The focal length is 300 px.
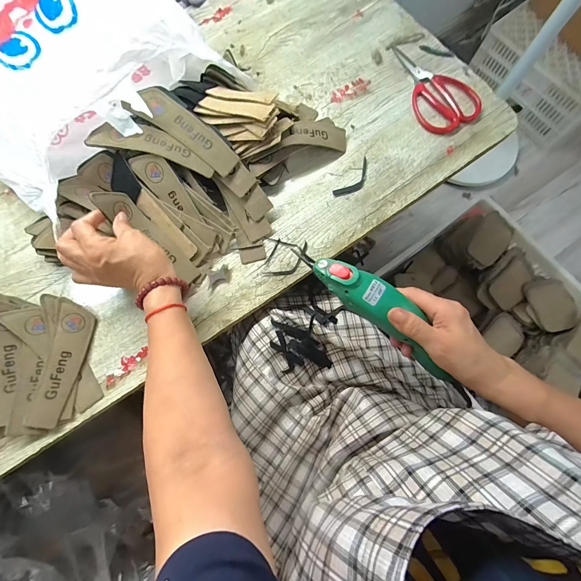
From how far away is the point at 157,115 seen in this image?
39.0 cm

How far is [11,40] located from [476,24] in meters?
1.635

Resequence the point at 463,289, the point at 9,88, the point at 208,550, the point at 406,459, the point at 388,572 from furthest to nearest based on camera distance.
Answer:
1. the point at 463,289
2. the point at 9,88
3. the point at 406,459
4. the point at 208,550
5. the point at 388,572

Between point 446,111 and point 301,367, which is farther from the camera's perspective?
point 446,111

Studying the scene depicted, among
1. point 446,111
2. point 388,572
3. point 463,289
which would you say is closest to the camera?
point 388,572

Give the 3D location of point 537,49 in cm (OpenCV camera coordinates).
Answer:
(64.2, -62.6, 77.9)

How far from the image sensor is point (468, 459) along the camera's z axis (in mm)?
229

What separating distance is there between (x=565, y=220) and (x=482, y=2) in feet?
3.001

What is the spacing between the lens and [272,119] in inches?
15.72

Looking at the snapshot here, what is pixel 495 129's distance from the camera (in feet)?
1.522

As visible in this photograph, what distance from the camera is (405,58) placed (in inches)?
20.05

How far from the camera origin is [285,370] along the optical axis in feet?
1.312

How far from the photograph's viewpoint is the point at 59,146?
0.480 meters

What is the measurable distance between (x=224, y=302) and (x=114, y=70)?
0.319m

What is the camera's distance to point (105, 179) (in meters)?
0.410

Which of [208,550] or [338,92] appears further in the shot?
[338,92]

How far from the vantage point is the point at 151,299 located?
0.333 m

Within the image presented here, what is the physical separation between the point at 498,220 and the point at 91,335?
92.8cm

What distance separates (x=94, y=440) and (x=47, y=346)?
38.1 centimetres

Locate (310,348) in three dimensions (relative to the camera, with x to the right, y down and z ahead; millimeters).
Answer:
(28, 81, 419)

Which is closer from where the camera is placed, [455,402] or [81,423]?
[81,423]

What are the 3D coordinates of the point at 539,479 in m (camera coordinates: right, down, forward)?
(0.165, 0.125, 0.199)

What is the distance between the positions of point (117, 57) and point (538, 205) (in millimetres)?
1256
